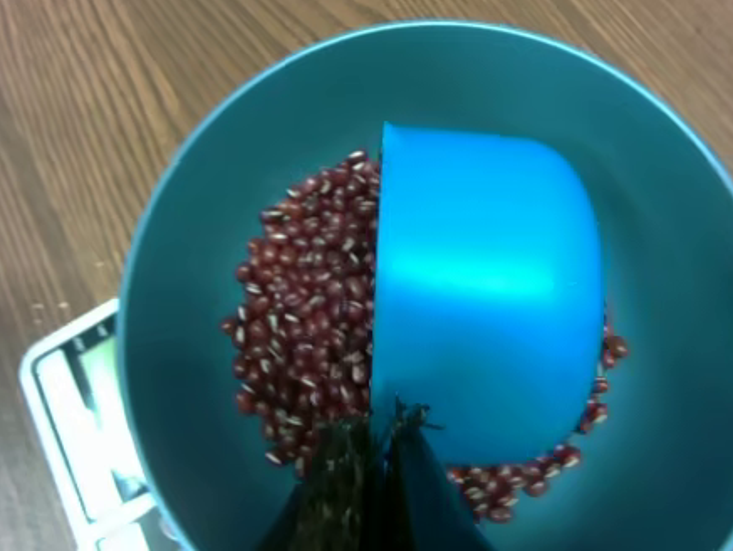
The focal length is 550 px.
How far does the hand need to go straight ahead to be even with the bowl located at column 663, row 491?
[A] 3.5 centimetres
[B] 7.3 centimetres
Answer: A
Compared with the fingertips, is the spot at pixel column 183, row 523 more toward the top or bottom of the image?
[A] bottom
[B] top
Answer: A
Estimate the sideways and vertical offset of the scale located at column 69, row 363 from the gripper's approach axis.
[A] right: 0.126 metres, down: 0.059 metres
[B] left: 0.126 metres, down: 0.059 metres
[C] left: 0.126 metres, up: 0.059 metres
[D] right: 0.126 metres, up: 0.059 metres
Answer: B
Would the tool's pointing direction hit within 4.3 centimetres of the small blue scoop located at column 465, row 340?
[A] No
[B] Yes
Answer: B
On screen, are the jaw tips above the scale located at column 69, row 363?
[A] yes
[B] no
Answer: B
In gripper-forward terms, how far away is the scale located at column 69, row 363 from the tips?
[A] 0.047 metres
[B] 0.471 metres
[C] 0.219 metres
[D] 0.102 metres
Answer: D
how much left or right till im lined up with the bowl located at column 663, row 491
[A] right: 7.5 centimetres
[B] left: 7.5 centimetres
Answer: A
